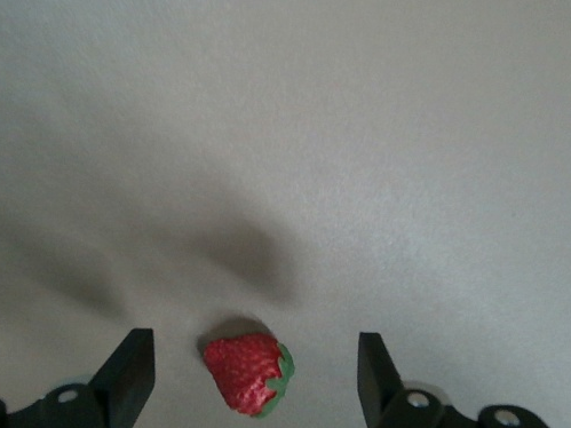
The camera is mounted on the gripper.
<question>To pick up the loose strawberry @ x=247, y=373, how wide is it across? Answer in centimetres. Reply in plain English.</question>
<answer>To grasp the loose strawberry @ x=247, y=373, the gripper must open about 3.0 cm.</answer>
<question>The brown bench @ x=372, y=89 from the loose strawberry @ x=247, y=373, distance? Answer in centimetres. Reply in plain English.</question>
<answer>A string stretched from the brown bench @ x=372, y=89 to the loose strawberry @ x=247, y=373 would measure 12.3 cm.</answer>
<question>How much distance separates the camera from the loose strawberry @ x=247, y=373? Answer in centimetres. Reply in plain English.</question>
<answer>From the lens, the loose strawberry @ x=247, y=373 is about 16.9 cm away.</answer>
